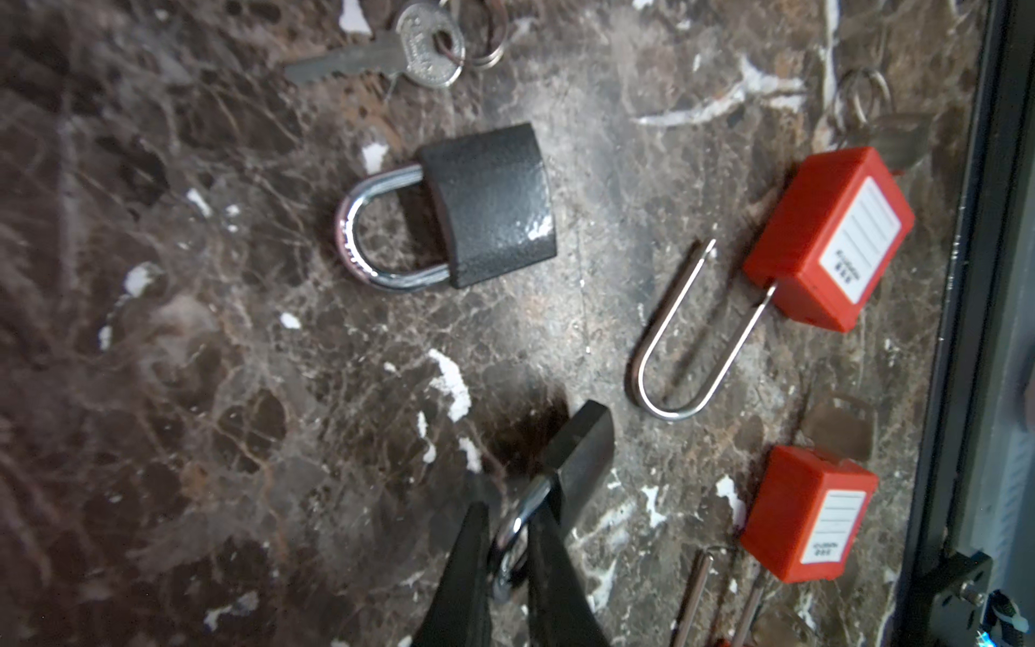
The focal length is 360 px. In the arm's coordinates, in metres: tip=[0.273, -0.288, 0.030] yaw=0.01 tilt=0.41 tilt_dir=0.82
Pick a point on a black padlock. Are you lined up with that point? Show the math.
Black padlock: pixel (579, 448)
Where the gripper would land: (485, 479)
Error right in the picture ≈ 0.020 m
Error up in the picture ≈ 0.017 m
Picture right, in the arm's axes = (cos(yaw), sin(yaw)) = (cos(0.01), sin(0.01)) = (1.000, 0.010)
Picture up, in the arm's axes = (-sin(yaw), cos(yaw)) = (-0.010, 1.000)
Move = error right × picture right + error up × picture up = 0.020 × (1.000, 0.010) + 0.017 × (-0.010, 1.000) = (0.020, 0.017) m
New position = tip + move = (0.273, -0.288) + (0.020, 0.017) = (0.293, -0.271) m
Length of the move = √(0.020² + 0.017²) = 0.026 m
Lined up (within 0.02 m)? 0.026 ≥ 0.02, so no
